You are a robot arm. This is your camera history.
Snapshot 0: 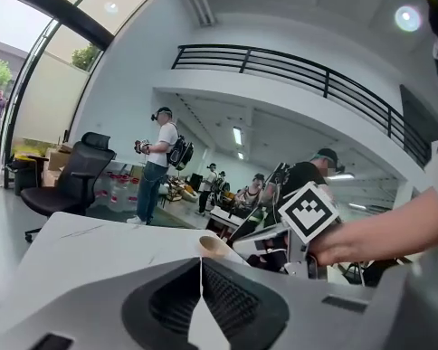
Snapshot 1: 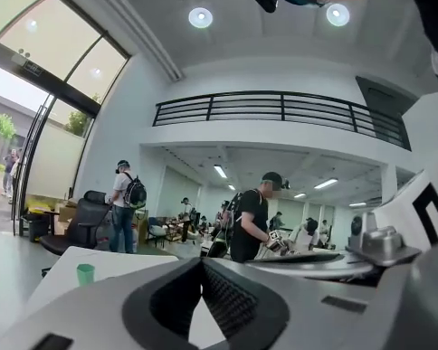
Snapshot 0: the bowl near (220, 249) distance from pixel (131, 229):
355 millimetres
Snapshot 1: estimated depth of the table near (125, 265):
523 millimetres
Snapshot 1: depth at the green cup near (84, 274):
249 millimetres
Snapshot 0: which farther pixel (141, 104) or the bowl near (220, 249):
pixel (141, 104)
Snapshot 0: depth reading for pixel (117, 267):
223 millimetres
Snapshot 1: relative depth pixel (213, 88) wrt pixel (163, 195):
-985 millimetres
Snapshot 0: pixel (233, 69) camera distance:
2306 millimetres
